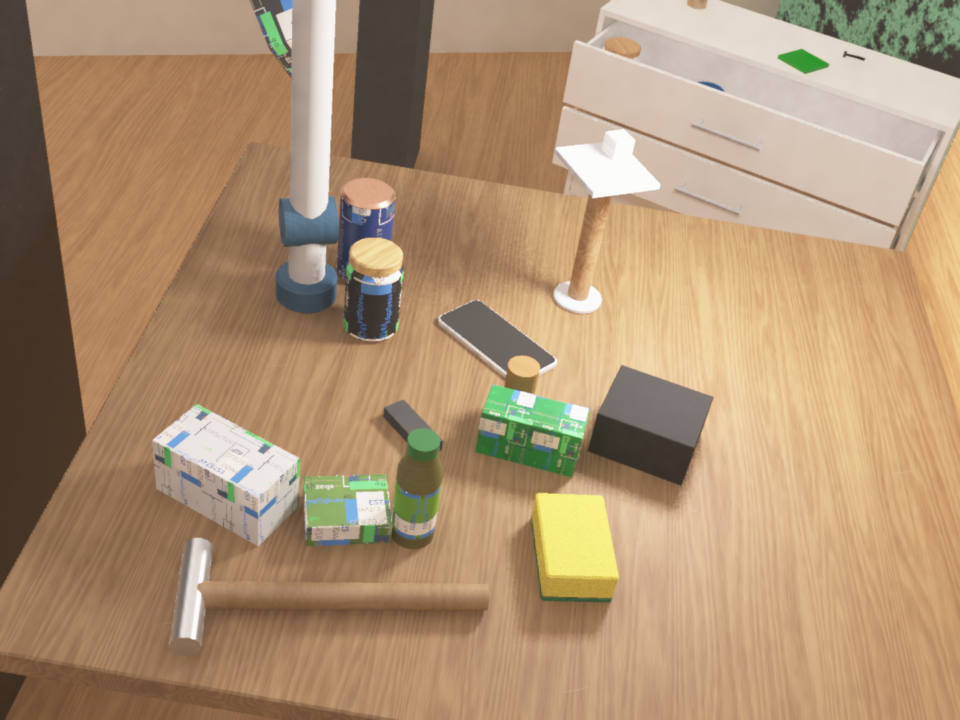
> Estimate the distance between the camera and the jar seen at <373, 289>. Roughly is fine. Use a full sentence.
From the lens, the jar seen at <373, 289> is about 128 cm away.
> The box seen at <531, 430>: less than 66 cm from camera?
no
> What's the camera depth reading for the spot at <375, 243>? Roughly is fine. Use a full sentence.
From the viewpoint of this photo, the spot at <375, 243> is 130 cm away.
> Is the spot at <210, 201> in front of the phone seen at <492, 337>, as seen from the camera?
no
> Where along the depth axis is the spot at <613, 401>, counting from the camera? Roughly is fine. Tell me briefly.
The spot at <613, 401> sits 122 cm from the camera.
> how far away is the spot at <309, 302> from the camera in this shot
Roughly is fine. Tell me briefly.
The spot at <309, 302> is at a depth of 135 cm.
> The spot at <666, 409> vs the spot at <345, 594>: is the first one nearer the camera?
no
